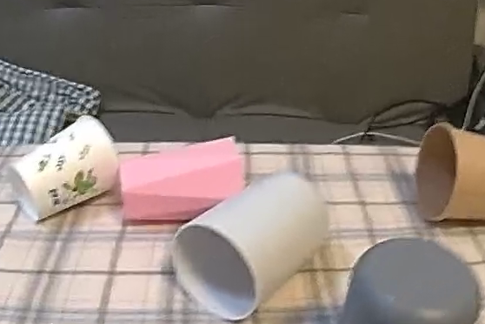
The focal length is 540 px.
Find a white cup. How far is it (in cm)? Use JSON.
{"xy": [249, 252], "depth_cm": 31.9}
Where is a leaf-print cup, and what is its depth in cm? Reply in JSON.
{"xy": [65, 182], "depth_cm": 42.1}
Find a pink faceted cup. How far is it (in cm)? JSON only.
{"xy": [178, 178], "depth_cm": 41.5}
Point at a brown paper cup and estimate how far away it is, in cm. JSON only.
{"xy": [475, 173], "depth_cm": 41.3}
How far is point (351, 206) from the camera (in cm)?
47.6
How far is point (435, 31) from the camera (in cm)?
102.5
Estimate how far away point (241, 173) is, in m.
0.42
